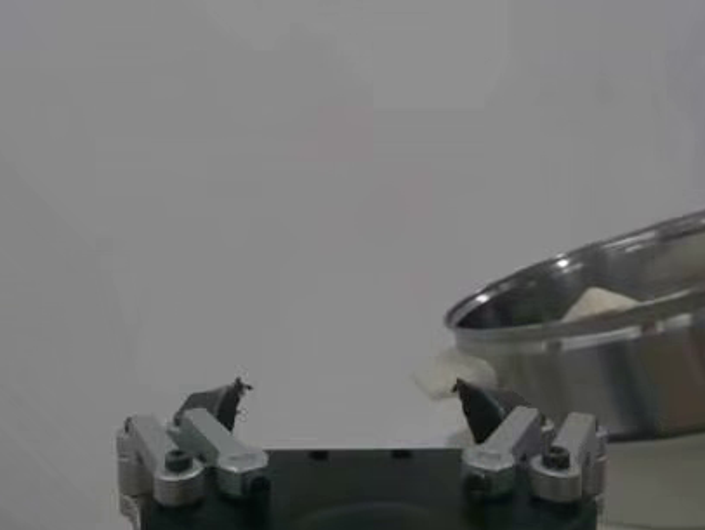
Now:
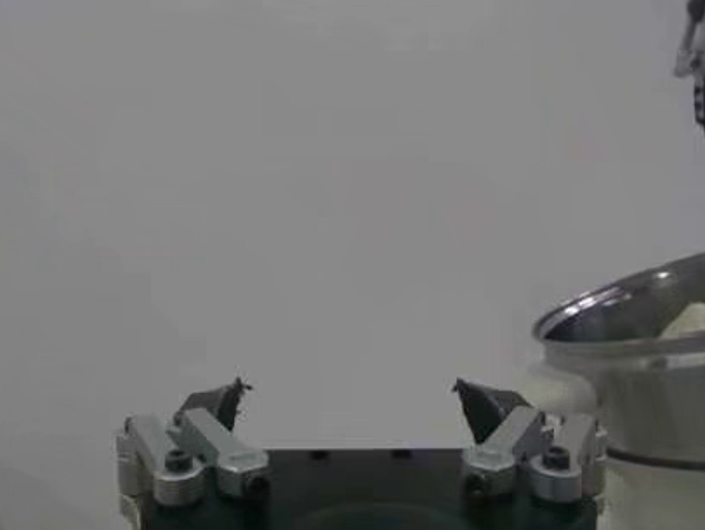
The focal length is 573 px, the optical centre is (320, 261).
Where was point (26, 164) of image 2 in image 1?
out of view
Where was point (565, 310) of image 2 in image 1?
[475, 298]
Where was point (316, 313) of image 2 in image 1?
[245, 306]
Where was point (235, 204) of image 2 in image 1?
[160, 198]
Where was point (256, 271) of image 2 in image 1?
[183, 266]
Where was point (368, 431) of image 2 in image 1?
[300, 421]
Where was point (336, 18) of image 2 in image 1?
[259, 11]
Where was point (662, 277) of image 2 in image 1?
[562, 265]
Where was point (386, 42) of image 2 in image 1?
[309, 37]
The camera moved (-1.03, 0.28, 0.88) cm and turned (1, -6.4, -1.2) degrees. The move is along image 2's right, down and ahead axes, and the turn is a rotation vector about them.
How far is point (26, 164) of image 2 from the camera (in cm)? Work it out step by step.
Match in image 1: out of view, so can't triangulate
Estimated depth: about 69.9 cm
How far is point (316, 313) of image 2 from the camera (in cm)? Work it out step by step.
Match in image 1: (245, 306)
Lens distortion: small
With the camera's turn undone = (245, 306) rotated by (-1, 6.4, 1.2) degrees = (308, 315)
Parallax in x = 308 - 316 = -8 px, too small to triangulate
Estimated depth: about 70.9 cm
